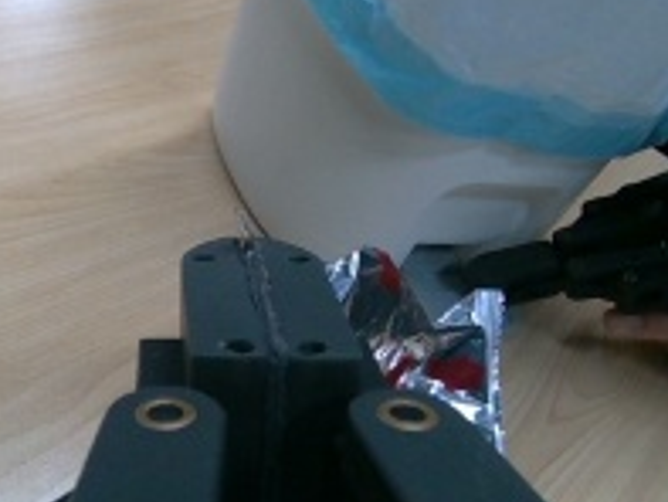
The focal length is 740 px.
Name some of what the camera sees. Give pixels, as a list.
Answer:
- foil (425, 351)

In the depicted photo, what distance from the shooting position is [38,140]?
1.165 feet

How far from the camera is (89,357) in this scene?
0.270m

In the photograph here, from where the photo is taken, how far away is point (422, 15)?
0.264m

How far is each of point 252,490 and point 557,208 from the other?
1.033 feet

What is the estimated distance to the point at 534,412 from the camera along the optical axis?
1.156 ft

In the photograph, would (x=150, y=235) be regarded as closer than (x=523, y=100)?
No

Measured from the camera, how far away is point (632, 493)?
33.7 centimetres

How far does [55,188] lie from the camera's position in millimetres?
335

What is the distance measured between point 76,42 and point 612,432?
1.190 ft

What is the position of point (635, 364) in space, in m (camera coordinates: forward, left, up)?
(0.411, -0.153, -0.060)

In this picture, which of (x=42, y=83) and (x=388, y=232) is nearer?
(x=388, y=232)

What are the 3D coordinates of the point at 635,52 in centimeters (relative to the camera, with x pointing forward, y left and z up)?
(27.3, -9.8, 6.5)

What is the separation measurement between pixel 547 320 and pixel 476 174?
12.3cm

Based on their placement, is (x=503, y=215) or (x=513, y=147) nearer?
(x=513, y=147)

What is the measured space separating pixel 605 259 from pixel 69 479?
25.2cm

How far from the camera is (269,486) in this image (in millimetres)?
89

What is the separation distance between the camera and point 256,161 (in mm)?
365
